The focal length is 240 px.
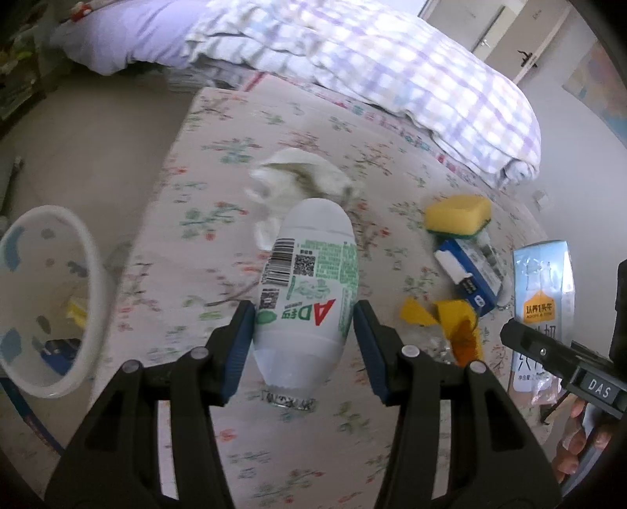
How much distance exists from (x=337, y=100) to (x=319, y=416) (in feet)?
1.206

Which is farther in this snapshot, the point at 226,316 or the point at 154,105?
the point at 154,105

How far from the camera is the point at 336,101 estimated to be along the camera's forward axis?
29.9 cm

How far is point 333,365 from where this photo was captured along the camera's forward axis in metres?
0.105

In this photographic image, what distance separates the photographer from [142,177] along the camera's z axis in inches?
19.95

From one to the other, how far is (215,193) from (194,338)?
0.384 feet

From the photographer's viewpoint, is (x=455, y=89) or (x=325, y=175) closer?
(x=325, y=175)

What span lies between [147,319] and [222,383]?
106mm

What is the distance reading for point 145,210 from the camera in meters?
0.175

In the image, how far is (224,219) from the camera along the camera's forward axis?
18.3 cm

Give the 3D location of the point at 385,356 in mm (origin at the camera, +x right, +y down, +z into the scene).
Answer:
(27, 37, 72)

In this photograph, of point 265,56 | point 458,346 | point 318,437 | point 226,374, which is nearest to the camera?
point 226,374

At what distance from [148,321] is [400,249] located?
0.225 metres

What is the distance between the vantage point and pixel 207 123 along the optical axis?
22.6 cm

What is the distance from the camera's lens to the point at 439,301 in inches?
7.95

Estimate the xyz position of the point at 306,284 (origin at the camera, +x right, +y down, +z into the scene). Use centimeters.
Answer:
(0.1, 1.9, 11.9)

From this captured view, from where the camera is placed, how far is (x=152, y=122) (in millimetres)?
588

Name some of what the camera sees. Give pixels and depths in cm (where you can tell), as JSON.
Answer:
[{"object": "blue box", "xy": [468, 274], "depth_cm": 19.9}, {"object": "folded checked quilt", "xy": [392, 78], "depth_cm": 26.2}, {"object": "white plastic bottle", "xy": [310, 282], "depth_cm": 11.9}, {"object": "purple pillow", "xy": [129, 43]}, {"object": "white basin", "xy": [43, 298]}, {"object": "yellow sponge", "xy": [459, 212], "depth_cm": 20.6}]
